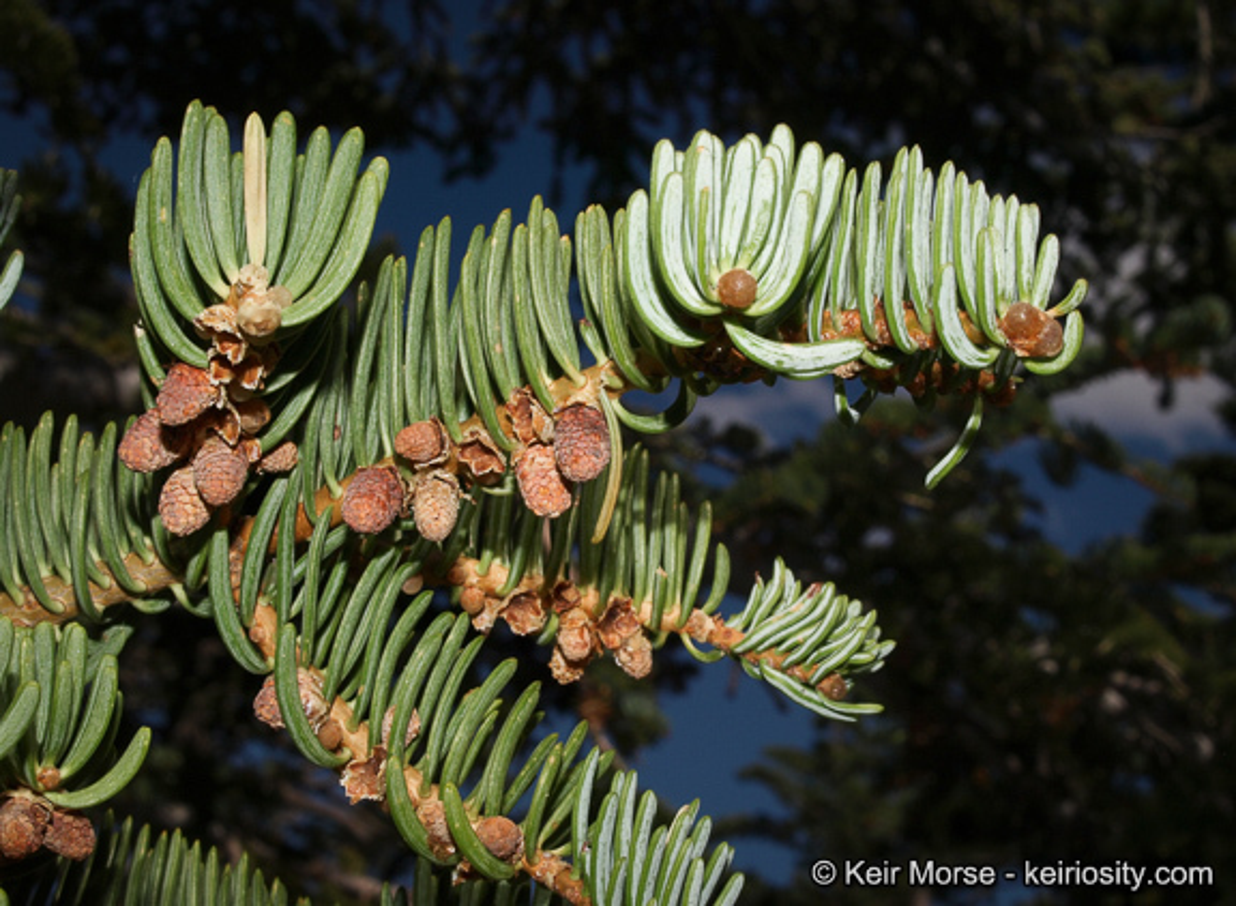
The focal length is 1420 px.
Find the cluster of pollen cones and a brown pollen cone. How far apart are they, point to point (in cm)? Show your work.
Cluster of pollen cones: at (213, 411), depth: about 20.8 cm
Brown pollen cone: at (580, 443), depth: about 20.2 cm
Offset in the image plane: about 5.4 cm
Depth offset = 20.8 - 20.2 = 0.6 cm
Distance = sqrt(offset in the image plane^2 + depth offset^2) = sqrt(5.4^2 + 0.6^2) = 5.4 cm
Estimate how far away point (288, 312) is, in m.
0.19
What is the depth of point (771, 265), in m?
0.19
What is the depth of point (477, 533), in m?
0.24
